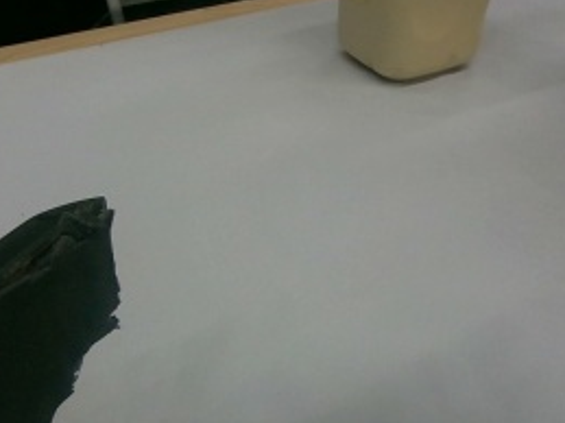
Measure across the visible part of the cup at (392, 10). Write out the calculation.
True span ~ 9.6 cm
Edge pixels: (339, 10), (485, 10)
Span in the image = 485 - 339 = 146 px
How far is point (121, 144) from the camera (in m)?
0.274
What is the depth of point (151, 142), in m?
0.275
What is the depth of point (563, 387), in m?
0.158
